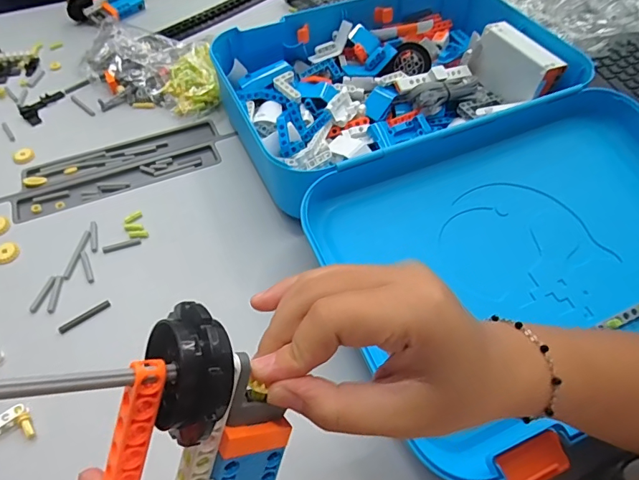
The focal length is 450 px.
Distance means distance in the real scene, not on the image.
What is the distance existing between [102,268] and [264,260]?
0.550ft

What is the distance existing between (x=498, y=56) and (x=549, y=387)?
49.1cm

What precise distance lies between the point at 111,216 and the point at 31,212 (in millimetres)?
96

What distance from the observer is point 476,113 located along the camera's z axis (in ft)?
1.86

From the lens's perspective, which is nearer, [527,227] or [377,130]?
[527,227]

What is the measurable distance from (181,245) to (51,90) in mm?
353

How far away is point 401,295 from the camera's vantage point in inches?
6.85

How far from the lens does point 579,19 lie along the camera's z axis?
2.235ft

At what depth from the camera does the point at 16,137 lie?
1.860ft

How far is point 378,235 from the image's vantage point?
1.436 ft

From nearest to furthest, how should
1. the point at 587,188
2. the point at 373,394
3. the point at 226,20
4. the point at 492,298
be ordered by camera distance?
1. the point at 373,394
2. the point at 492,298
3. the point at 587,188
4. the point at 226,20

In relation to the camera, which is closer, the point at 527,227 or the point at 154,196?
the point at 527,227

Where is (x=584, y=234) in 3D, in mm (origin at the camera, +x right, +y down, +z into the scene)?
(269, -6, 461)

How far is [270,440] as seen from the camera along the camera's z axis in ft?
0.61

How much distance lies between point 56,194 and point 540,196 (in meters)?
0.54

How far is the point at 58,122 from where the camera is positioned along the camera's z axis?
0.59 meters

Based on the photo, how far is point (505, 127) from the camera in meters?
0.48

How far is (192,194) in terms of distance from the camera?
51.8cm

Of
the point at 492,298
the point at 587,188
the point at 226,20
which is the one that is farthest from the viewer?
the point at 226,20

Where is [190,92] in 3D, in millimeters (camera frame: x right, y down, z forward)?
(-175, -199, 595)

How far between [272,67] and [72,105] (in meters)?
0.29

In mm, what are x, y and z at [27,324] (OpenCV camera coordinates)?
(-277, 80, 415)

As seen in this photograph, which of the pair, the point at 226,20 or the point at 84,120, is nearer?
the point at 84,120
